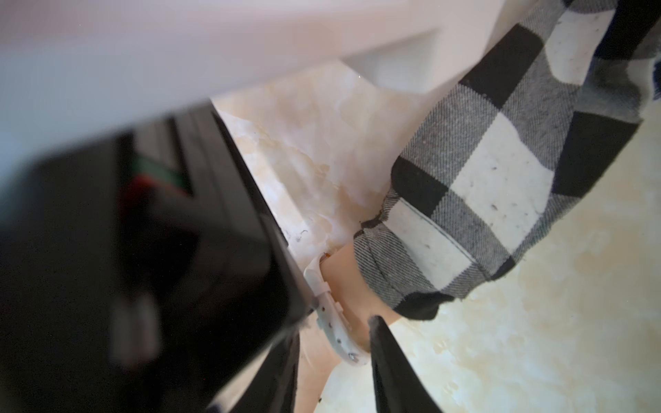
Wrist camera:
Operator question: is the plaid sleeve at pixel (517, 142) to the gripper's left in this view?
No.

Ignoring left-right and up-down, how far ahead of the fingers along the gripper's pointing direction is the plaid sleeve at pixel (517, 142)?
Approx. 37 millimetres.

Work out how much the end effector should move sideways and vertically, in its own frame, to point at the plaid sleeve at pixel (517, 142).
80 millimetres right; 65 millimetres up.

